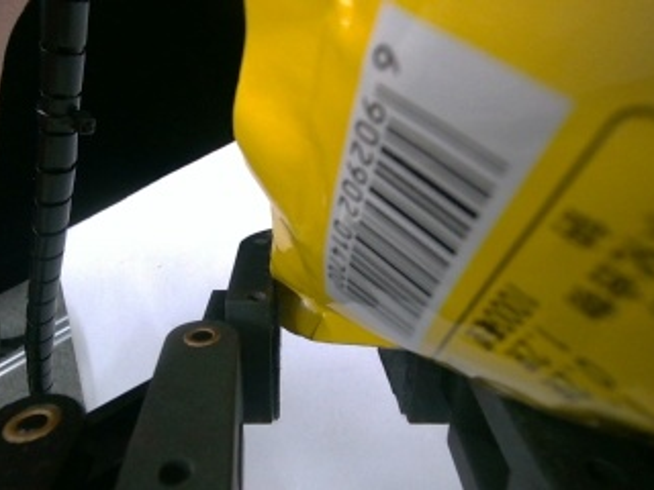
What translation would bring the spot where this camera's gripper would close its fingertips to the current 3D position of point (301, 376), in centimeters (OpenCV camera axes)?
(-1.3, 6.2, 11.7)

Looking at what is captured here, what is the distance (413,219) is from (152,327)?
250 millimetres

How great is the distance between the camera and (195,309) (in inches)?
10.60

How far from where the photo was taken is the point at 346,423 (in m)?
0.210

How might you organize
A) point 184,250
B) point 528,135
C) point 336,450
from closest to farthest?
point 528,135 < point 336,450 < point 184,250

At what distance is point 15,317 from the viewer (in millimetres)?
1144

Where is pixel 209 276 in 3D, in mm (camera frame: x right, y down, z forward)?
(-77, 21, 284)

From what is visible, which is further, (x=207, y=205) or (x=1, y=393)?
(x=1, y=393)

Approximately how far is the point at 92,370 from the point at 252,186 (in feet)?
0.540

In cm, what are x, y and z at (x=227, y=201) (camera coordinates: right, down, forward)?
(-7.4, -3.3, 32.6)

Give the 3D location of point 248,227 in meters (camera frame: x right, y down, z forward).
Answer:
(-0.055, -0.012, 0.305)

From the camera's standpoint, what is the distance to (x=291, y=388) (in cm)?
22.6

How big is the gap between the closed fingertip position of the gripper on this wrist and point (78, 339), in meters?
0.232

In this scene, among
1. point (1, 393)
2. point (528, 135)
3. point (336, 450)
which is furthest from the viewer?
point (1, 393)

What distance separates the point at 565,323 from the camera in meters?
0.048

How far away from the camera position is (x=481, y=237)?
4.8 cm

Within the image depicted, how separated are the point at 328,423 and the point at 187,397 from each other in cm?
16.7

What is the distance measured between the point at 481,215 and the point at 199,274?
0.260 m

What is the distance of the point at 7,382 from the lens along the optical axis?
41.37 inches

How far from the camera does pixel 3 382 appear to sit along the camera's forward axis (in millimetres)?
1052

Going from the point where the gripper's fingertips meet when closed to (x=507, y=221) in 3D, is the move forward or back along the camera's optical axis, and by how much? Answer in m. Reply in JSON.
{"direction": "back", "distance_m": 0.067}

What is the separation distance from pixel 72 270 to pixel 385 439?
25.0cm

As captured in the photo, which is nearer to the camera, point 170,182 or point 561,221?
point 561,221

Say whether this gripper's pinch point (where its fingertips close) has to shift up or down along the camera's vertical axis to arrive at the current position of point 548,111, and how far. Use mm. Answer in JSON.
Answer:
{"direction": "up", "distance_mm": 18}

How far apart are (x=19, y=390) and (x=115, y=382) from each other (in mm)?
1040

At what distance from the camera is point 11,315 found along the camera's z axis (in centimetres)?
115.1

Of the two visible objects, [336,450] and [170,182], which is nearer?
[336,450]
